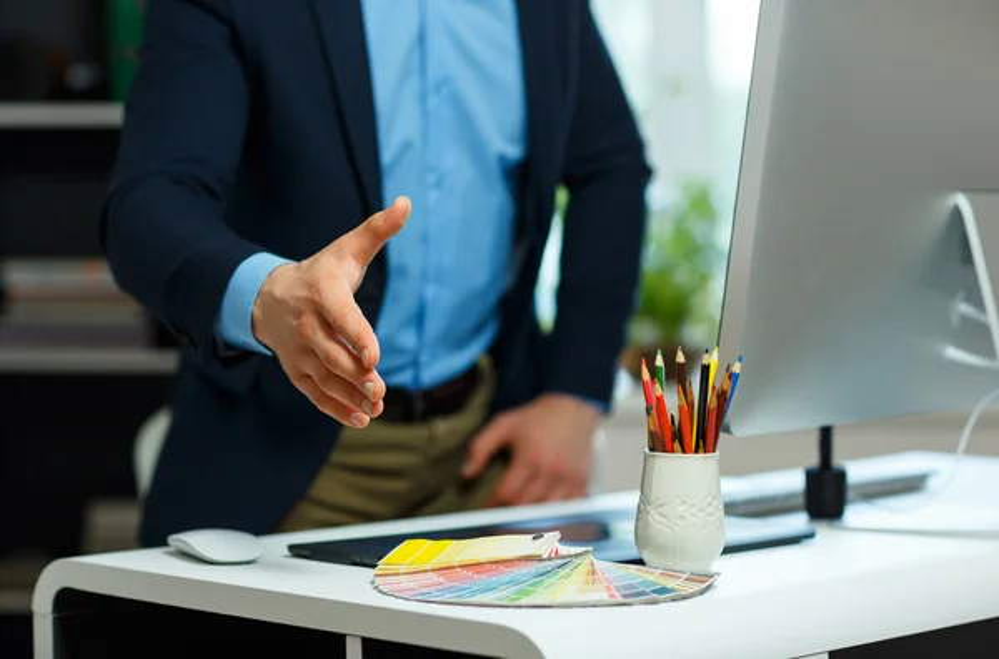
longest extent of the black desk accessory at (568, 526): 48 centimetres.
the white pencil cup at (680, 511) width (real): 7 centimetres.
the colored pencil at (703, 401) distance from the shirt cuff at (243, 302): 45 centimetres.
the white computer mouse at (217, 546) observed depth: 219 centimetres.
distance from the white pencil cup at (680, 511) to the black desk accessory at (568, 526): 28 centimetres.
